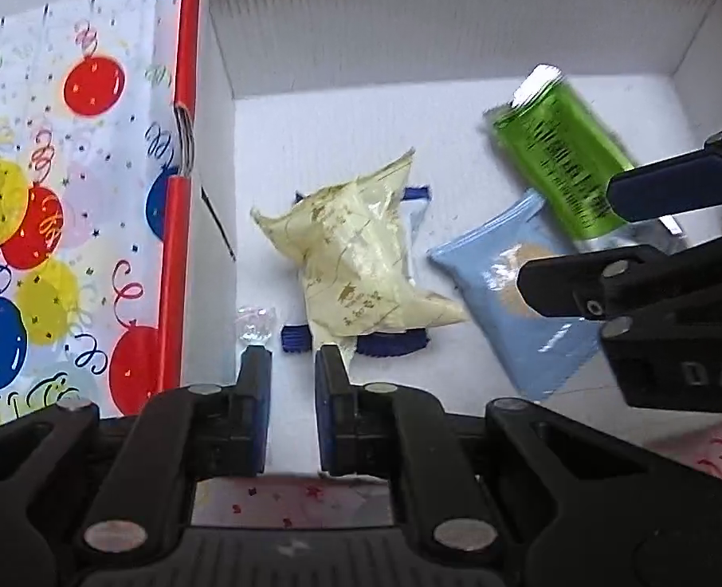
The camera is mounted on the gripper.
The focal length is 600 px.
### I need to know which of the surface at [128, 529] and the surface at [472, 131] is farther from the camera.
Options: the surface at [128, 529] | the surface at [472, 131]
the surface at [472, 131]

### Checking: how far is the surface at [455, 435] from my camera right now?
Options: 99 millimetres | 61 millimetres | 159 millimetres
99 millimetres

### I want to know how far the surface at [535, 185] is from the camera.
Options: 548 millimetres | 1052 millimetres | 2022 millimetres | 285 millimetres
285 millimetres

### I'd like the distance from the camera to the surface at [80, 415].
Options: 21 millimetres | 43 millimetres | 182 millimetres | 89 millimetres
89 millimetres

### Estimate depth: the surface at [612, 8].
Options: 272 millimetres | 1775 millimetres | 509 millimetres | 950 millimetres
272 millimetres

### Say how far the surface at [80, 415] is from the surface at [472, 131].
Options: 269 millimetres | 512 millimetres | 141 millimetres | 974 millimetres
269 millimetres

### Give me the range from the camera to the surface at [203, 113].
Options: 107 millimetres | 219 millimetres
219 millimetres

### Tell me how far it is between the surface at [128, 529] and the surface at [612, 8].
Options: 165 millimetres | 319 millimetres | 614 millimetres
319 millimetres

